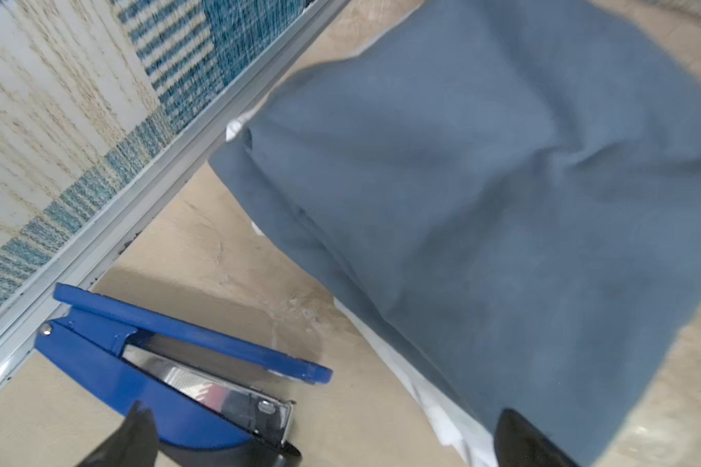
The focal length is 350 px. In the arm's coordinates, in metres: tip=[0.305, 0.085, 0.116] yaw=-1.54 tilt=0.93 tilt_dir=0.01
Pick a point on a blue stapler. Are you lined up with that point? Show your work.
Blue stapler: pixel (171, 372)
Where the gripper would land if it went straight down: (317, 420)
Gap right in the image ≈ -0.074 m
Gap up in the image ≈ 0.021 m
Image right, in the arm's axes = (cos(yaw), sin(yaw)) = (cos(-1.54), sin(-1.54)) = (0.031, -1.000)
Image up, in the arm's axes = (-sin(yaw), cos(yaw)) = (1.000, 0.031)
Move = gap right × image right + gap up × image up = -0.074 × (0.031, -1.000) + 0.021 × (1.000, 0.031) = (0.019, 0.075) m
Goal = tip + move = (0.305, 0.085) + (0.019, 0.075) = (0.324, 0.160) m
Distance to move = √(0.019² + 0.075²) = 0.077 m
Lined up (within 0.02 m)? 0.077 ≥ 0.02, so no
